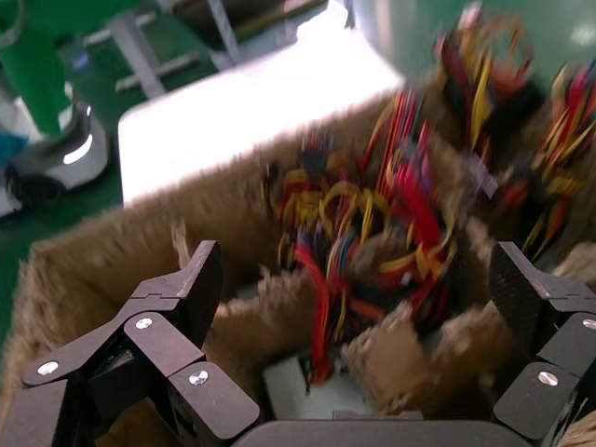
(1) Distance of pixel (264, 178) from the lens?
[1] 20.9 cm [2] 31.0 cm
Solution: [2]
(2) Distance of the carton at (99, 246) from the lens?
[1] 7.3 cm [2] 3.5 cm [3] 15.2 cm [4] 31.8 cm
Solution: [4]
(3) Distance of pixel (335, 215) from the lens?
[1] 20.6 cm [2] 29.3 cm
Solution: [2]
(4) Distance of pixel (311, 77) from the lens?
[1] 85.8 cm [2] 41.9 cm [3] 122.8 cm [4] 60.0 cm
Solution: [1]
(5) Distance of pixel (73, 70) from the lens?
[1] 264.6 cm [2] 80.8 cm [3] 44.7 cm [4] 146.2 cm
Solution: [1]
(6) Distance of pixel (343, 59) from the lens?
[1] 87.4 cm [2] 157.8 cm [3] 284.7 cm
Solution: [1]
